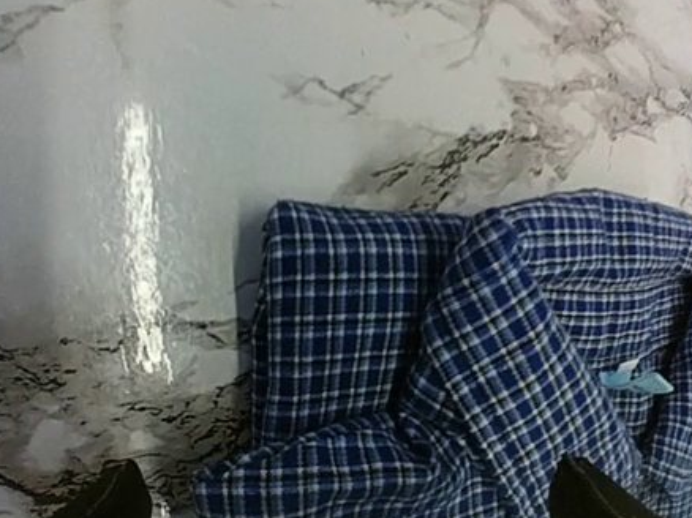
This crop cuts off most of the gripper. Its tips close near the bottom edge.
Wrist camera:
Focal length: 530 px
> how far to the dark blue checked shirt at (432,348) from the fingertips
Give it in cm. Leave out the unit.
4.0
